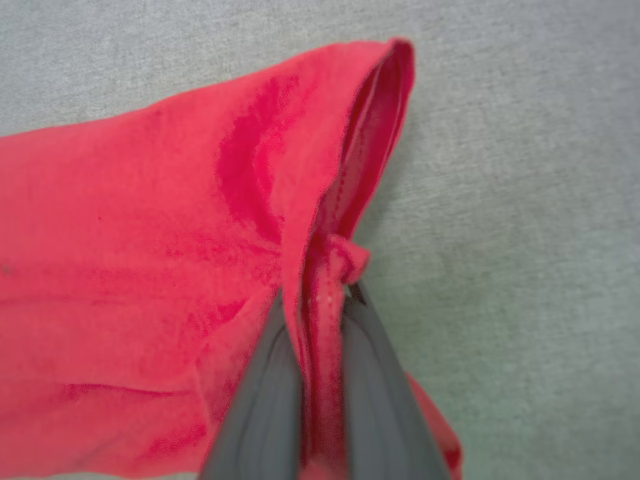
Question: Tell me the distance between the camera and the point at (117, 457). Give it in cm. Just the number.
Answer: 11.3

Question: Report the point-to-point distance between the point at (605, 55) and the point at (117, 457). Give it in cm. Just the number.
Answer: 23.4

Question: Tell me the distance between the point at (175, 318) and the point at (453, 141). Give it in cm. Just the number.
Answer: 12.0

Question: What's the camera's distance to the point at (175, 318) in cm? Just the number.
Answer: 11.7

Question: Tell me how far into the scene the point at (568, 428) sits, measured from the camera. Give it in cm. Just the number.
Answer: 10.4

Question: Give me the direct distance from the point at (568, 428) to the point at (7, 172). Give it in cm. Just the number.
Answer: 23.5

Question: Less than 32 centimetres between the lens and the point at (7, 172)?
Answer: yes

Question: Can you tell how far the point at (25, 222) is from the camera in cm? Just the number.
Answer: 12.8

